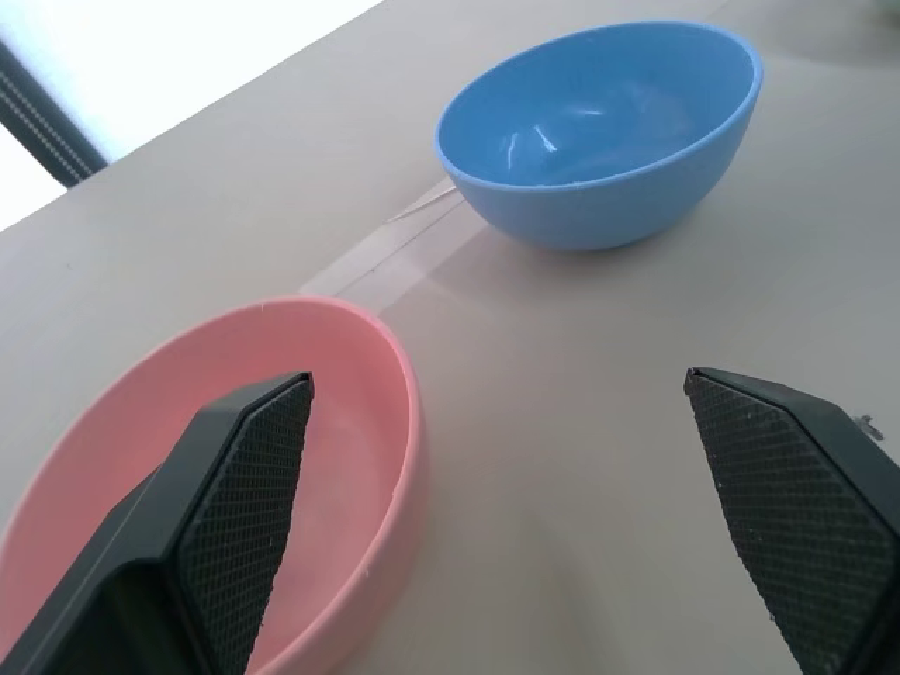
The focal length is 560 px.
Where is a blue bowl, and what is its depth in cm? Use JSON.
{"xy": [605, 127], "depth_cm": 30.0}
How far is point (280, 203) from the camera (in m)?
0.410
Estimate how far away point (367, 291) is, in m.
0.311
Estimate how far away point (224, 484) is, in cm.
6.5
